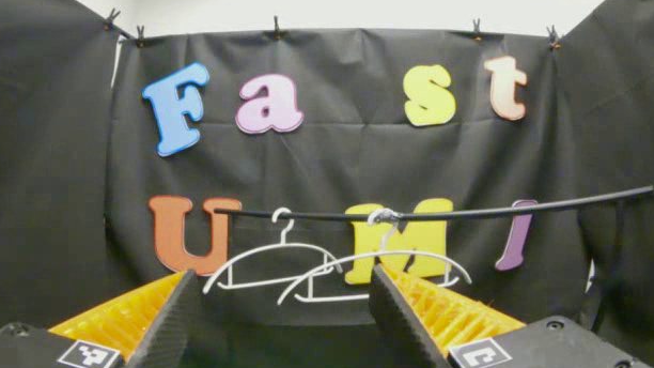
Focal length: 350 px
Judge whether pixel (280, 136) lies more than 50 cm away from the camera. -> yes
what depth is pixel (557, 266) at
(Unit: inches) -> Roughly 36 in.
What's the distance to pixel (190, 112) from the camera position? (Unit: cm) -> 101 cm from the camera.
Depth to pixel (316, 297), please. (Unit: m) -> I'd say 0.98 m.
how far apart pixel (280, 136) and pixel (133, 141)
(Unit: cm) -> I'd say 50 cm.
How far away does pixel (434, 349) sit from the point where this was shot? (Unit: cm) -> The camera is 9 cm from pixel (434, 349).
